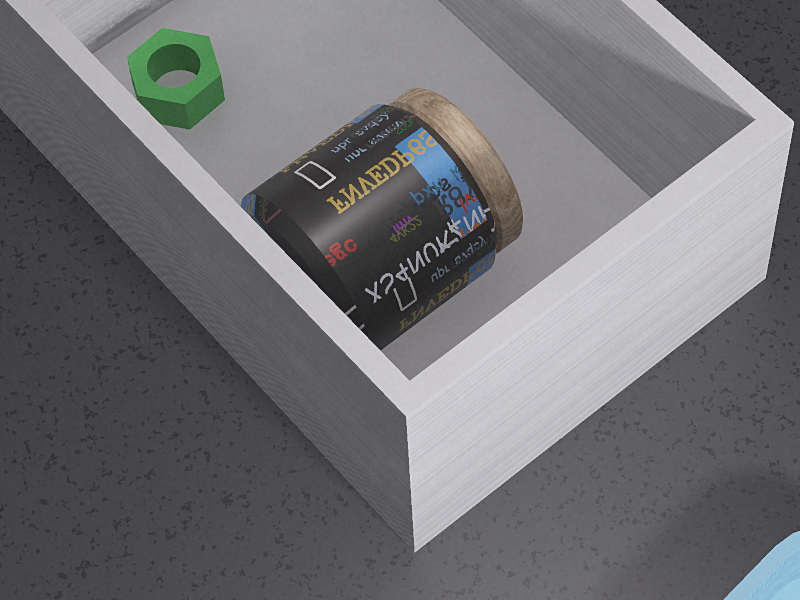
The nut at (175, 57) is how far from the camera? 114.8 cm
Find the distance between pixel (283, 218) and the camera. 101.5 cm
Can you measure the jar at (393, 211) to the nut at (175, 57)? 18.0 cm
